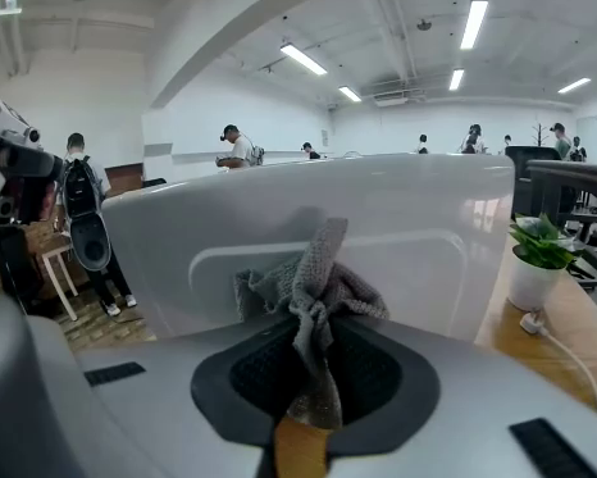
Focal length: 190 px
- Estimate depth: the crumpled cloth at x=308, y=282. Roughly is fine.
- 10 cm
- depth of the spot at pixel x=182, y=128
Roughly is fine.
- 248 cm
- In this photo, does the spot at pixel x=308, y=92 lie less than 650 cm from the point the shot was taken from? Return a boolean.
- true
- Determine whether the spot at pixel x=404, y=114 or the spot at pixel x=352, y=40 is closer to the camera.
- the spot at pixel x=352, y=40
